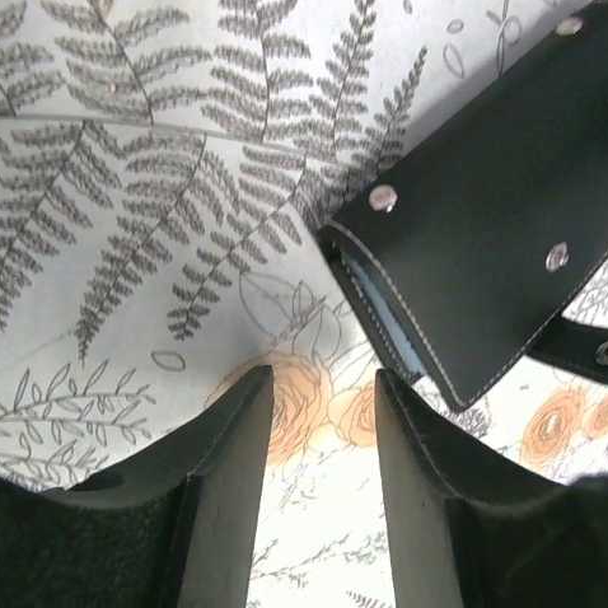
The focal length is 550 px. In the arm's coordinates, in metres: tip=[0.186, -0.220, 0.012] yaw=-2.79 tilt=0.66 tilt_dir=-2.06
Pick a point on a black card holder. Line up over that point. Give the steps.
Black card holder: pixel (462, 270)
Where the gripper would land: (307, 361)
Error right in the picture: about 0.037 m
Error up in the picture: about 0.028 m
Picture right, in the arm's axes = (cos(yaw), sin(yaw)) = (cos(-2.79), sin(-2.79)) = (-0.939, -0.344)
Picture up, in the arm's axes = (-sin(yaw), cos(yaw)) = (0.344, -0.939)
Move = error right * picture right + error up * picture up = 0.037 * (-0.939, -0.344) + 0.028 * (0.344, -0.939) = (-0.025, -0.039) m
New position = tip + move = (0.186, -0.220) + (-0.025, -0.039) = (0.161, -0.259) m
Length of the move = sqrt((-0.025)^2 + (-0.039)^2) = 0.046 m
Lined up before moving (within 0.02 m)? 0.046 >= 0.02, so no
